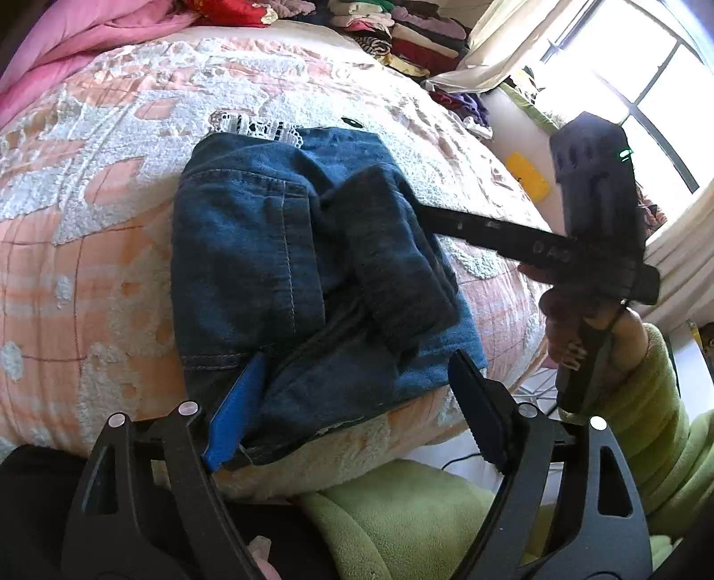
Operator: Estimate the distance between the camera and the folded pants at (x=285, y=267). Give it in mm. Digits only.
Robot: 121
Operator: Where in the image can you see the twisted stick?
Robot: can't see any twisted stick
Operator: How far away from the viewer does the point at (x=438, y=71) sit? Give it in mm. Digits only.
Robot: 1363
